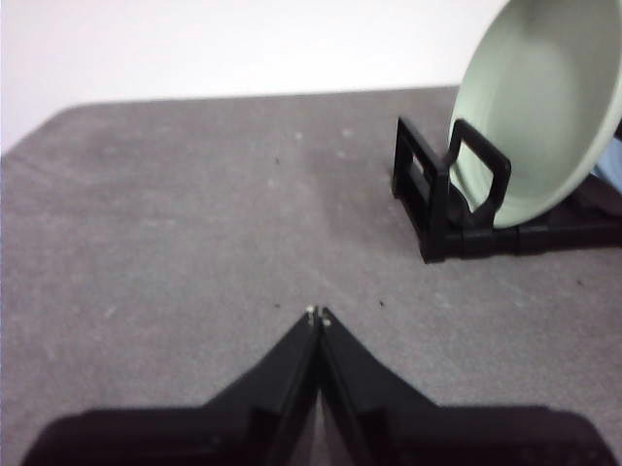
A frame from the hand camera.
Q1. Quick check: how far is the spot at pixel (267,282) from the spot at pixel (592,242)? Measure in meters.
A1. The Euclidean distance from the spot at pixel (267,282) to the spot at pixel (592,242) measures 0.251 meters.

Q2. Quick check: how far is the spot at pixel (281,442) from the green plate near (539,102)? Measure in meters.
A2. The Euclidean distance from the spot at pixel (281,442) to the green plate near (539,102) measures 0.356 meters.

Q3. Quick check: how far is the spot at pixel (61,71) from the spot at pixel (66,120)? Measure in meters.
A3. The Euclidean distance from the spot at pixel (61,71) to the spot at pixel (66,120) measures 0.095 meters.

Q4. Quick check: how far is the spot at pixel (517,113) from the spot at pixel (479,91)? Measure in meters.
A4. The Euclidean distance from the spot at pixel (517,113) to the spot at pixel (479,91) measures 0.053 meters.

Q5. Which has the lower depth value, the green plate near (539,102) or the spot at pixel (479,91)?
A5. Looking at the green plate near (539,102) and the spot at pixel (479,91), what sits nearer the lens is the green plate near (539,102).

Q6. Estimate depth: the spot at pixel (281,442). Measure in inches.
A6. The spot at pixel (281,442) lies at roughly 3.0 inches from the camera.

